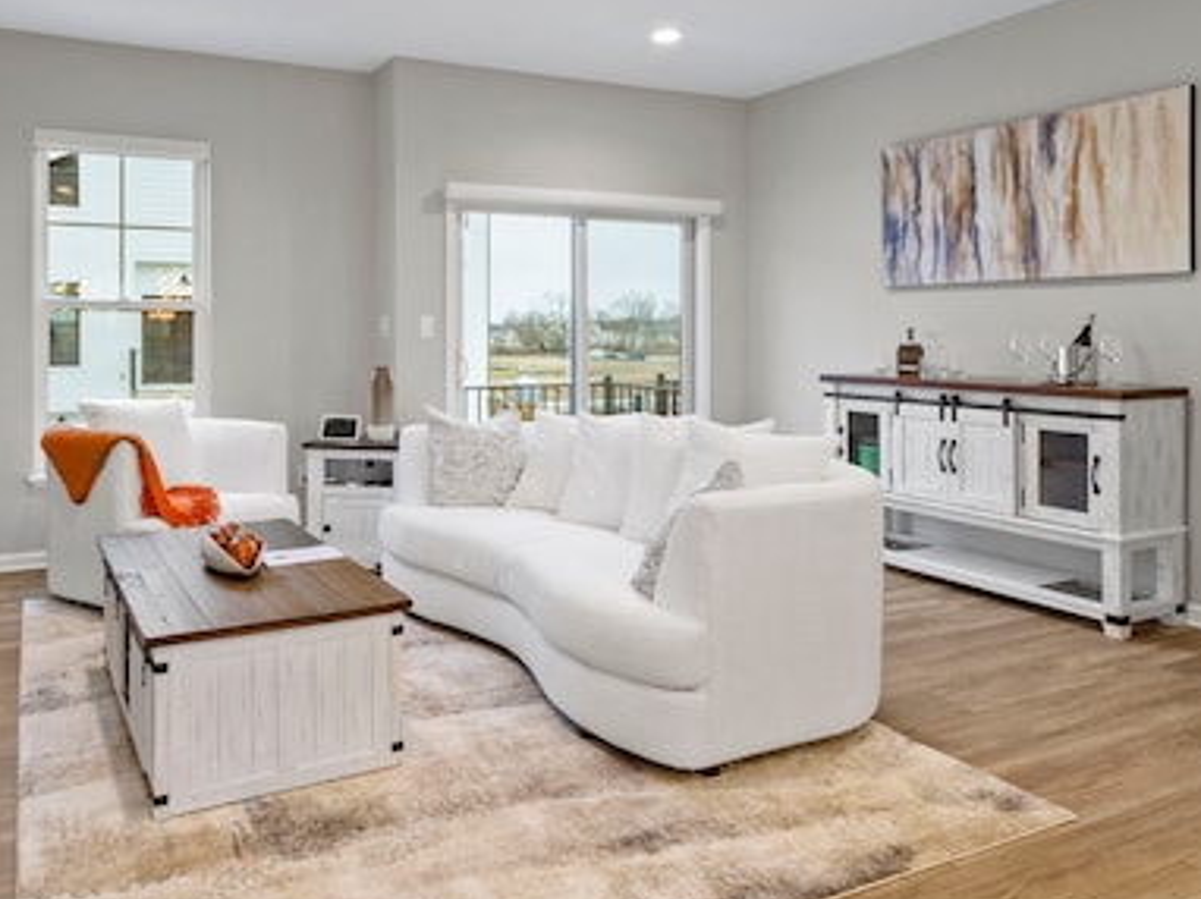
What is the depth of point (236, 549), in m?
3.078
